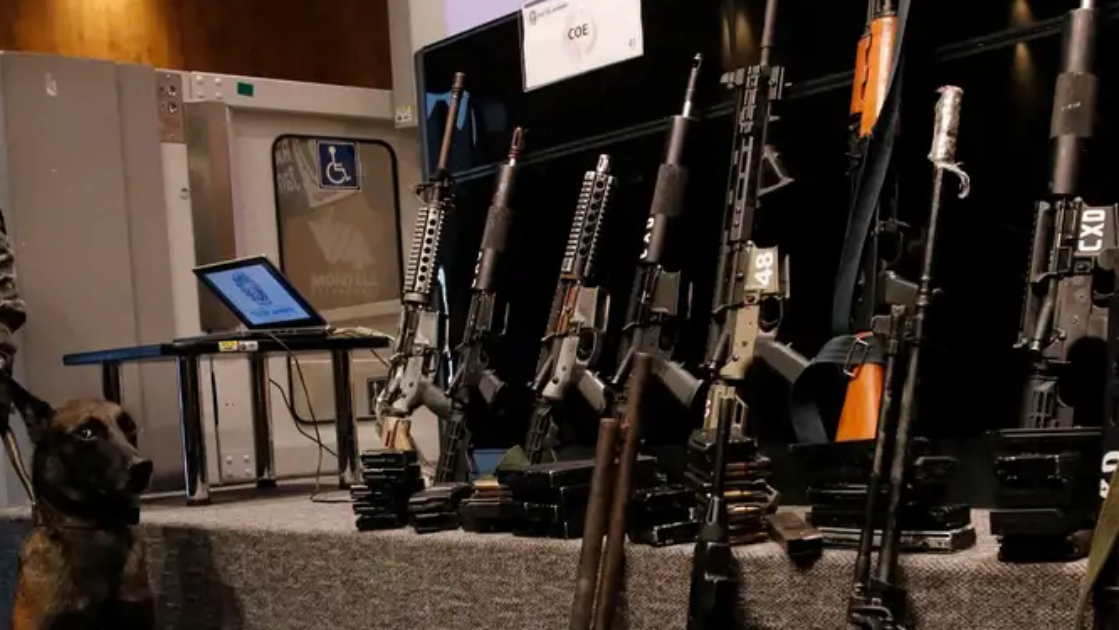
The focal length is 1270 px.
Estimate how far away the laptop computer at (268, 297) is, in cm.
323.4
